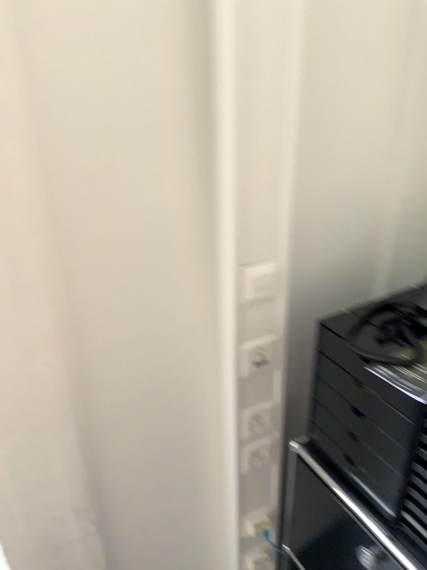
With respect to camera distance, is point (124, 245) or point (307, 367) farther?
point (307, 367)

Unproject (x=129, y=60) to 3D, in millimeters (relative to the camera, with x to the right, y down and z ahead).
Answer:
(-128, -333, 730)

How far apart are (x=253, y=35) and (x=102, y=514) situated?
1.04m

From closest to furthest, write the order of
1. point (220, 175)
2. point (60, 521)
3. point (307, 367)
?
point (220, 175) < point (60, 521) < point (307, 367)

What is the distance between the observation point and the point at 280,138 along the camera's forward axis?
32.1 inches

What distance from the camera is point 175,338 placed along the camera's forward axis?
0.98m

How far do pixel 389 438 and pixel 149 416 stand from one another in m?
0.49

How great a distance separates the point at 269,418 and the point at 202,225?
49 centimetres

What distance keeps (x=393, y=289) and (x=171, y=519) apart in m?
0.79

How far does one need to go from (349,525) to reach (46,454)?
1.97 feet

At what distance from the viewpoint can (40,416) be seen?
0.90 m

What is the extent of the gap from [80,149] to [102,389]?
1.55 ft

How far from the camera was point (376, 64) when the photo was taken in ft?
2.98

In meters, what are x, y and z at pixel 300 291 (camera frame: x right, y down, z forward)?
(0.19, 0.03, 1.04)

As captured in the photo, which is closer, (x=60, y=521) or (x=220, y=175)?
(x=220, y=175)

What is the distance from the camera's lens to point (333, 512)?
3.71 ft

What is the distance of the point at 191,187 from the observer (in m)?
0.85

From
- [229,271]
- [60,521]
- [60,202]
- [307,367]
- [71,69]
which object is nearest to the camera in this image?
[71,69]

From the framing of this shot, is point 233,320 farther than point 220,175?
Yes

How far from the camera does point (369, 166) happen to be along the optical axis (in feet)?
3.28

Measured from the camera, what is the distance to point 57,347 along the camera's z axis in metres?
0.86

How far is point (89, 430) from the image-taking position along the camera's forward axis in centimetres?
98

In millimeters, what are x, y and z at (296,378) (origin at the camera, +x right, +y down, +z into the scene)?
(199, 239, 1146)
